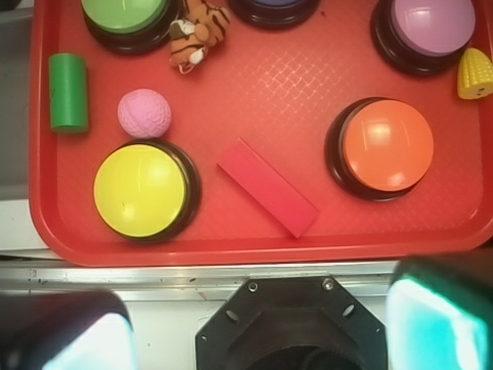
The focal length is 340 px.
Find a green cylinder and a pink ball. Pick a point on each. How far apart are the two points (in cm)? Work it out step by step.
Green cylinder: pixel (70, 92), depth ≈ 27.1 cm
Pink ball: pixel (143, 112), depth ≈ 26.0 cm
Offset across the image ≈ 7.0 cm
Depth offset = 27.1 - 26.0 = 1.1 cm
Distance = √(offset across the image² + depth offset²) = √(7.0² + 1.1²) = 7.1 cm
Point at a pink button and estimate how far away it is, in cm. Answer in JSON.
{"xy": [433, 15], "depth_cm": 27.5}
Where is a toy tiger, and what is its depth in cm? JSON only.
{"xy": [197, 30], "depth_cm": 26.2}
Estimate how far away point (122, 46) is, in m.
0.283
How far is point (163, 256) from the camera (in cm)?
28.4
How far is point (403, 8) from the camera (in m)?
0.275
